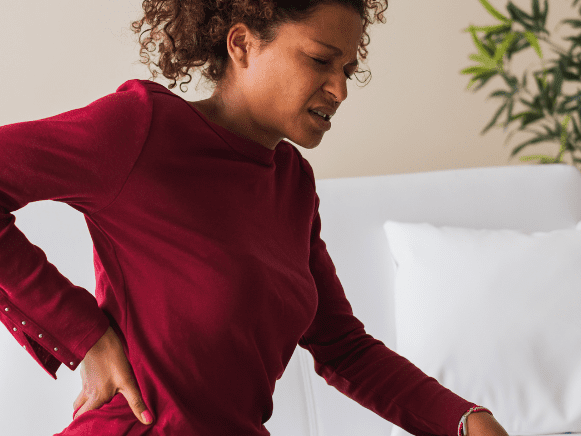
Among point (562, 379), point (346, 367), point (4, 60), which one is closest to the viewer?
point (346, 367)

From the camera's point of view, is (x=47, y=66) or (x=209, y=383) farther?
(x=47, y=66)

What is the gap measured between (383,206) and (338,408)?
0.46 meters

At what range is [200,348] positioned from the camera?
83 cm

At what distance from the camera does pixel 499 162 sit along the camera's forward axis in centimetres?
254

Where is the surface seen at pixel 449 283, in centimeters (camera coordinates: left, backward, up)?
(-33, -158, -13)

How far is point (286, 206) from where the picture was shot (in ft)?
3.22

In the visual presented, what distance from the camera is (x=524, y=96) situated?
258 centimetres

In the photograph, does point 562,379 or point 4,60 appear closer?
point 562,379

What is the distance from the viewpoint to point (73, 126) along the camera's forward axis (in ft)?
2.52

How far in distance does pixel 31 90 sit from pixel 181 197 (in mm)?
1358

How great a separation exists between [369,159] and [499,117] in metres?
0.47

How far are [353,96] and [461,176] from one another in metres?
0.62

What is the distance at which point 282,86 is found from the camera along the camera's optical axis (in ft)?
2.98

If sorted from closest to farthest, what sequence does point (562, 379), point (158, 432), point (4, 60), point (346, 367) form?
1. point (158, 432)
2. point (346, 367)
3. point (562, 379)
4. point (4, 60)

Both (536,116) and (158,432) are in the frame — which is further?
(536,116)

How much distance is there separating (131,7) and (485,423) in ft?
5.17

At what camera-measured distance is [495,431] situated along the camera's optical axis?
93 centimetres

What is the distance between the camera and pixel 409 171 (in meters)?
2.42

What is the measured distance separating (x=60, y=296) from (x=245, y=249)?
20 cm

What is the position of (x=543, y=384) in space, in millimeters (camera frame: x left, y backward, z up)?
(-494, -1505, -325)

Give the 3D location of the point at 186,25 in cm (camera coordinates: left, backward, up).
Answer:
(13, -95, 24)

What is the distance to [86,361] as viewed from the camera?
0.84m
